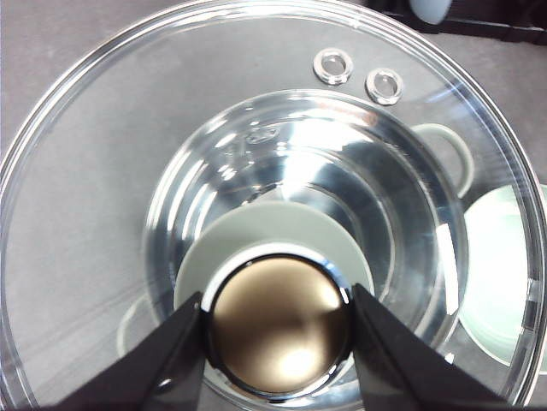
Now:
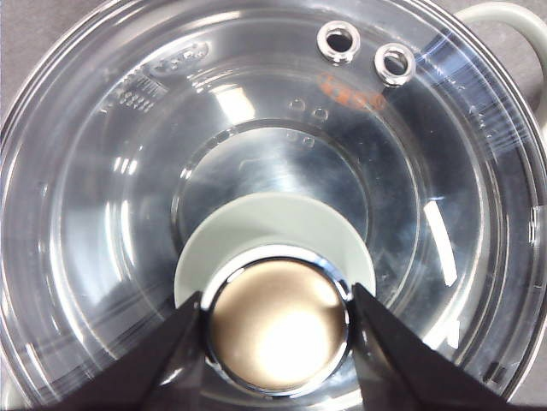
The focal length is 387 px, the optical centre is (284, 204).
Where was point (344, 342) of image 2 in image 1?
moved
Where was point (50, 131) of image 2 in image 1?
[201, 154]
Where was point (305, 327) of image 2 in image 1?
moved
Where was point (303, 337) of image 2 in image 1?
moved
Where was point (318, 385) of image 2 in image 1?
on the gripper
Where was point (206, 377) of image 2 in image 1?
on the gripper
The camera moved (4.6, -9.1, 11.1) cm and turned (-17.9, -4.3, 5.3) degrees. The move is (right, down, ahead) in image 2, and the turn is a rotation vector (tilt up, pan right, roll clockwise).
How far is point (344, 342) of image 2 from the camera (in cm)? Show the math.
Same point in image 1: it moved, so can't triangulate
Estimated depth ≈ 9.0 cm
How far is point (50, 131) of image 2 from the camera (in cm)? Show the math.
Same point in image 1: (201, 154)
Lens distortion: small
Without the rotation = (201, 154) rotated by (17.9, 4.3, -5.3) degrees = (214, 31)
Disparity in x = 214 − 50 = 164 px
Pixels from centre = 214 − 284 = -70 px
Depth = (focal length × move right − pixels from centre × move ahead) ÷ disparity = (387 × 4.6 − (-70) × 11.1) ÷ 164 = (1780.2 − (-777)) ÷ 164 = 2557.2 ÷ 164 = 15.6 cm
